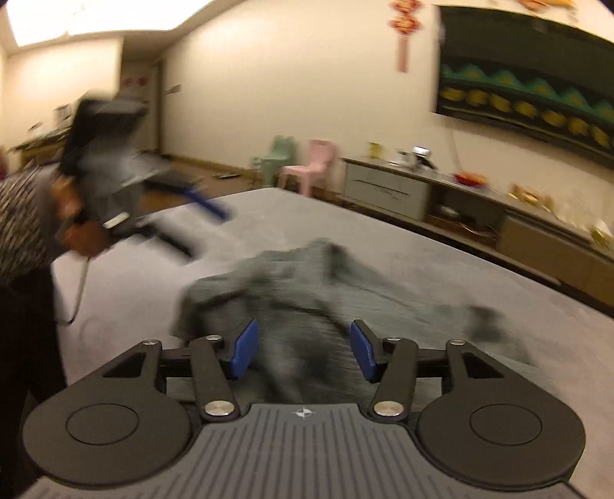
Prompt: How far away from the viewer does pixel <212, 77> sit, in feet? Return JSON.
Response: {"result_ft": 10.1}

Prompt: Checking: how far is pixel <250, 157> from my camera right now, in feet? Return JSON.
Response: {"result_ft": 10.0}

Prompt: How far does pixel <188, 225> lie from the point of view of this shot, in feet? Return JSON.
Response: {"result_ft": 1.7}

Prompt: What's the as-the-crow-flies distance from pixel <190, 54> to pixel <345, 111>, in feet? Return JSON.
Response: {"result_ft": 10.1}

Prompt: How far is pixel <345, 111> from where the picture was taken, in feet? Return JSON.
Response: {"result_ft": 6.9}

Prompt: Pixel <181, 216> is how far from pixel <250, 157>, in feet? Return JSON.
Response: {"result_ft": 8.9}

